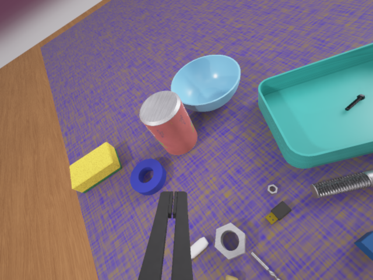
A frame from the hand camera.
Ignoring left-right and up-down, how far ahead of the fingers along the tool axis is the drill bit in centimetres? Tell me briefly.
Approx. 5 centimeters.
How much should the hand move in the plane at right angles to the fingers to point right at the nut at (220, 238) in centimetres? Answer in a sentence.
The move is 5 centimeters to the right and 15 centimeters down.
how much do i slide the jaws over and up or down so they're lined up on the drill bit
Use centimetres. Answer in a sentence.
Jog 11 centimeters to the right and 16 centimeters down.
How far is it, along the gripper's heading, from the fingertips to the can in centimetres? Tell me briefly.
Estimated 18 centimeters.
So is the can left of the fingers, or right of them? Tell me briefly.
Should be left.
